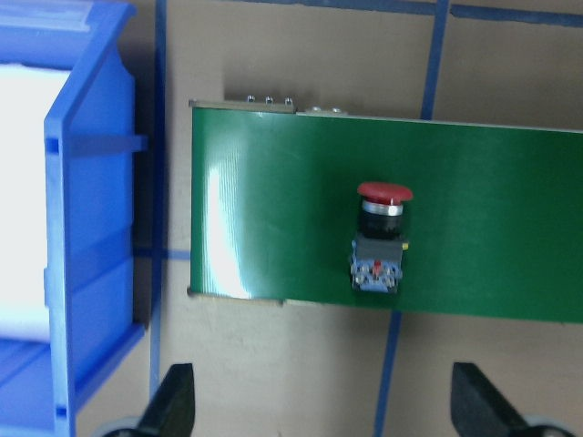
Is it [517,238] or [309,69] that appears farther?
[309,69]

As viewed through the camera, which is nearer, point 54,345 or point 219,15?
point 54,345

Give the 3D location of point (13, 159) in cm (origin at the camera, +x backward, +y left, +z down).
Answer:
(-37.0, 24.7, -5.3)

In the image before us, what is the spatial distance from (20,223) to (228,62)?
23.8cm

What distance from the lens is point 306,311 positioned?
0.422 meters

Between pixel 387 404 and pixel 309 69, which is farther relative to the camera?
pixel 387 404

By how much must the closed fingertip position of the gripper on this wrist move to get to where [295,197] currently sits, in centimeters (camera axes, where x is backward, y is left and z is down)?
(-16.7, 1.1, -7.5)

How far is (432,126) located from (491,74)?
105 mm

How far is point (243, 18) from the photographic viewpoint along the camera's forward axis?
1.200 feet

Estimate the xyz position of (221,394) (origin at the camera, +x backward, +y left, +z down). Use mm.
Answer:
(-446, 76, 184)

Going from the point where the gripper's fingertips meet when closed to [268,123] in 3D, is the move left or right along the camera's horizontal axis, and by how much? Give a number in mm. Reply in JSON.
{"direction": "left", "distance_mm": 32}

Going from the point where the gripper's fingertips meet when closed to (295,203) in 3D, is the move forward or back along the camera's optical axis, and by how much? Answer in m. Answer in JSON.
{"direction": "forward", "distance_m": 0.168}

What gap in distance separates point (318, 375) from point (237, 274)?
165 mm

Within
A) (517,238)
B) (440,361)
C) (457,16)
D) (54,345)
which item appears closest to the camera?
(54,345)

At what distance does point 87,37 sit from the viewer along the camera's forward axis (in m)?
0.312

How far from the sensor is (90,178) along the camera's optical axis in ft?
1.017

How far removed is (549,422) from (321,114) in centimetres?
39.4

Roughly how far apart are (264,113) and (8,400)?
301 millimetres

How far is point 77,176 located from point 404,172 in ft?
0.768

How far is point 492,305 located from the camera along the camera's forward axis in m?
0.336

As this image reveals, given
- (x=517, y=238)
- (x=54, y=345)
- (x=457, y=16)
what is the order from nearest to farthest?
(x=54, y=345), (x=517, y=238), (x=457, y=16)

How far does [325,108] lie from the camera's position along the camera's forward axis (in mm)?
378

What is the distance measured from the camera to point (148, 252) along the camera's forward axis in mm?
417

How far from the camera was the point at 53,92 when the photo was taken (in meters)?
0.357

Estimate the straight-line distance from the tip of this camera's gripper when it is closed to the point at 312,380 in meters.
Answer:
0.297

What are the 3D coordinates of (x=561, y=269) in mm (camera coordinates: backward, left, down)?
(-328, -208, 38)

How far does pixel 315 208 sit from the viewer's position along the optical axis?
1.076 ft
